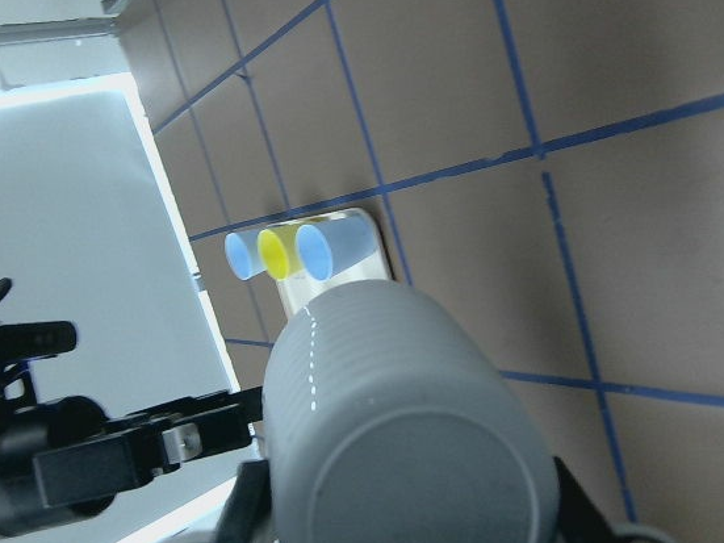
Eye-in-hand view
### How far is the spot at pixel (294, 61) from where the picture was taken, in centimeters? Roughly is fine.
83

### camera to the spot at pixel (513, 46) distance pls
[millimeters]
556

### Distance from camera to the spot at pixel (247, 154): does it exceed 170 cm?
no

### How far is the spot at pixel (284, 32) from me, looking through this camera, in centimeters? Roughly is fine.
83

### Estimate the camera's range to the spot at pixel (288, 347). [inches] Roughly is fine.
6

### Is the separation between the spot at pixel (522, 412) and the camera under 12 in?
yes

